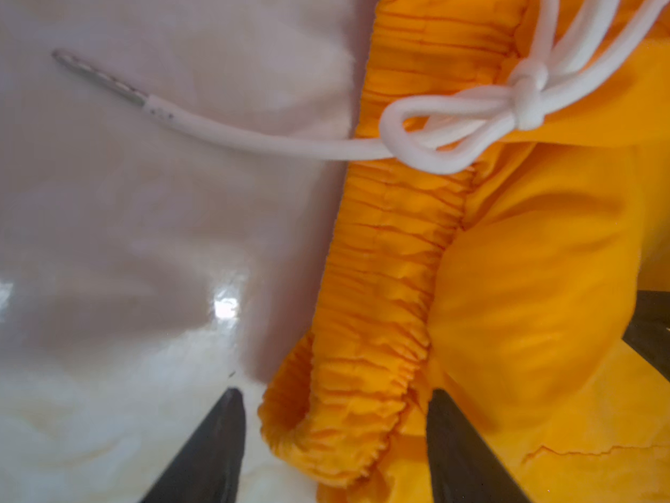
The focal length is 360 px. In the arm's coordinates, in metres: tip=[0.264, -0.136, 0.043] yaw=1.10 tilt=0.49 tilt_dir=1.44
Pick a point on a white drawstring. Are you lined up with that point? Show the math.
White drawstring: pixel (472, 117)
Where the gripper would land: (322, 395)
Gap right in the image: about 0.036 m
Gap up in the image: about 0.070 m
Image right, in the arm's axes = (cos(yaw), sin(yaw)) = (cos(1.10), sin(1.10)) = (0.454, 0.891)
Image up, in the arm's axes = (-sin(yaw), cos(yaw)) = (-0.891, 0.454)
Move = gap right * image right + gap up * image up = 0.036 * (0.454, 0.891) + 0.070 * (-0.891, 0.454) = (-0.046, 0.064) m
New position = tip + move = (0.264, -0.136) + (-0.046, 0.064) = (0.218, -0.072) m
Length of the move = sqrt((-0.046)^2 + 0.064^2) = 0.079 m
Lined up (within 0.02 m)? 0.079 >= 0.02, so no
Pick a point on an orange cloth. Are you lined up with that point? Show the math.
Orange cloth: pixel (487, 268)
Where the gripper would land: (322, 395)
Gap right in the image: about 0.043 m
Gap up in the image: about 0.033 m
Image right, in the arm's axes = (cos(yaw), sin(yaw)) = (cos(1.10), sin(1.10)) = (0.454, 0.891)
Image up, in the arm's axes = (-sin(yaw), cos(yaw)) = (-0.891, 0.454)
Move = gap right * image right + gap up * image up = 0.043 * (0.454, 0.891) + 0.033 * (-0.891, 0.454) = (-0.010, 0.053) m
New position = tip + move = (0.264, -0.136) + (-0.010, 0.053) = (0.254, -0.083) m
Length of the move = sqrt((-0.010)^2 + 0.053^2) = 0.054 m
Lined up (within 0.02 m)? 0.054 >= 0.02, so no
